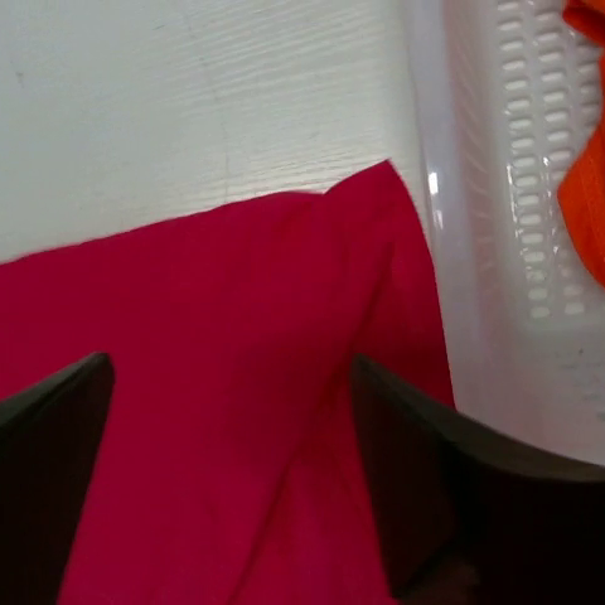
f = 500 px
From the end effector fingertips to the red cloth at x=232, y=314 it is 14 centimeters.
